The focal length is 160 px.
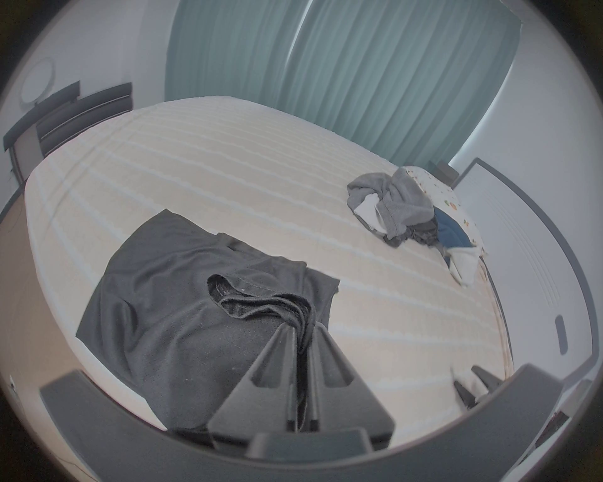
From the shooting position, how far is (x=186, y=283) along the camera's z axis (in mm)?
159

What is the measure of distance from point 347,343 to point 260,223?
232mm

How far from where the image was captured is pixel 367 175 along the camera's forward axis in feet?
1.45

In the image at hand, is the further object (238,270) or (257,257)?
(257,257)

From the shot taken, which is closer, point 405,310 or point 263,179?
point 405,310

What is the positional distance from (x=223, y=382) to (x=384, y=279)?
0.30m

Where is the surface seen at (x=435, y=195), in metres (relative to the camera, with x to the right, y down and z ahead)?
(0.691, -0.236, 0.673)

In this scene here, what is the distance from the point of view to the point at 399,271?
1.062ft

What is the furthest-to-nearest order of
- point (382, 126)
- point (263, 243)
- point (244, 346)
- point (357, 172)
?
point (382, 126) > point (357, 172) > point (263, 243) > point (244, 346)

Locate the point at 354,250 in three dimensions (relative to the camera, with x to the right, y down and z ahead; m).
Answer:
(0.106, 0.019, 0.314)

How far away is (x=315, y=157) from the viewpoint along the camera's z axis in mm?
555

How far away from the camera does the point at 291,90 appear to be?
3.660 feet

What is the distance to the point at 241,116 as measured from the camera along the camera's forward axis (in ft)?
2.16

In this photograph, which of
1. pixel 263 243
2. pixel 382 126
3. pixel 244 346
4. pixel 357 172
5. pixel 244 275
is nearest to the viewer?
pixel 244 346

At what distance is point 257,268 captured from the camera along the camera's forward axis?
0.20m

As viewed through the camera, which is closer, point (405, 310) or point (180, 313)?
point (180, 313)

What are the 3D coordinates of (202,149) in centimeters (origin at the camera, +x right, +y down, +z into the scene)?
(-27.1, -25.2, 36.8)

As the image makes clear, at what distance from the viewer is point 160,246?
178mm

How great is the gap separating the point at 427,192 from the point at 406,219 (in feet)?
2.07

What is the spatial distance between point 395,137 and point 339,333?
1.62m

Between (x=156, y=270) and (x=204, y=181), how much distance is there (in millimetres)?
214

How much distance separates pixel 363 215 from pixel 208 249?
1.081 feet

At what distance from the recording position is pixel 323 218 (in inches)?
13.42
